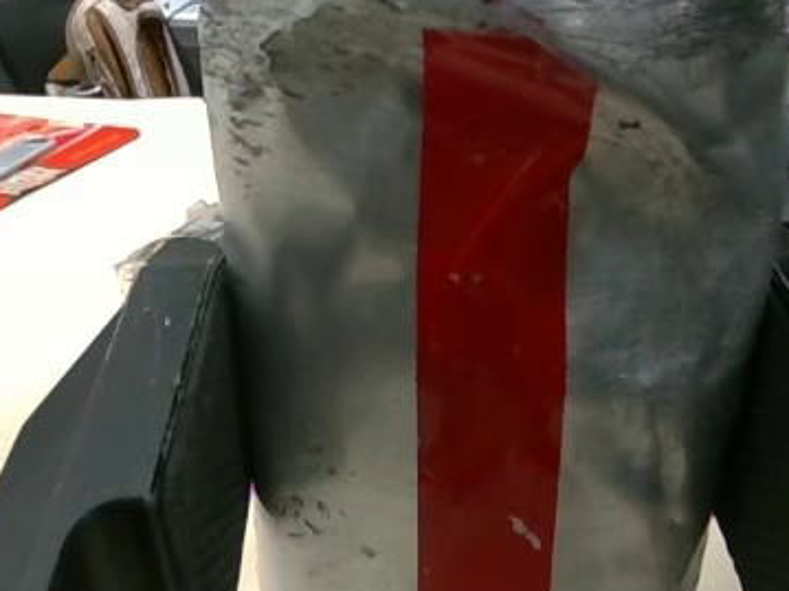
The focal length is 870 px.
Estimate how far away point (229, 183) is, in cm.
7.3
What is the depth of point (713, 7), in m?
0.060
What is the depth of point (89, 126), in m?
0.744
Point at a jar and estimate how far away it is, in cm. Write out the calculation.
Pixel: (489, 365)
Edges: (223, 205), (781, 205)
Span in pixels = 781 − 223 = 558 px
Real span ≈ 4.5 cm
Distance = focal length × real span ÷ span in pixels = 870 × 4.5 ÷ 558 = 7.0 cm
